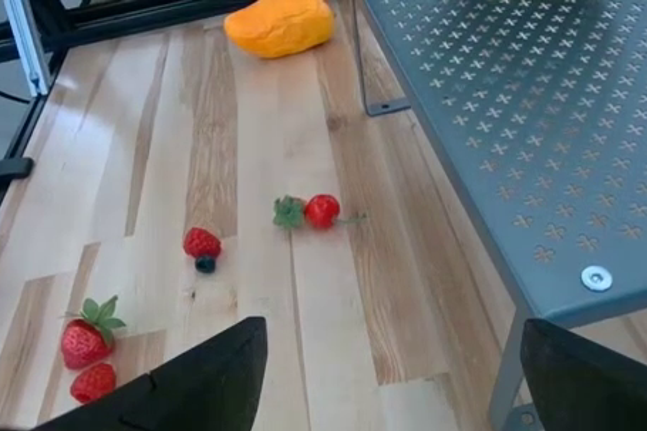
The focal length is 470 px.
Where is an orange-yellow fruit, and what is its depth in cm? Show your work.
Pixel: (276, 26)
Edge pixels: (223, 29), (333, 29)
Size in the image = 333 - 223 = 110 px
Actual size ≈ 11.7 cm
Distance = focal length · actual size / size in the image = 470 · 11.7 / 110 = 50.0 cm
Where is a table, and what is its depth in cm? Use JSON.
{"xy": [386, 413], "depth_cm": 26.3}
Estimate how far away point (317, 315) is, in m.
0.309
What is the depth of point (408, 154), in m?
0.393
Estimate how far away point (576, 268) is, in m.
0.151
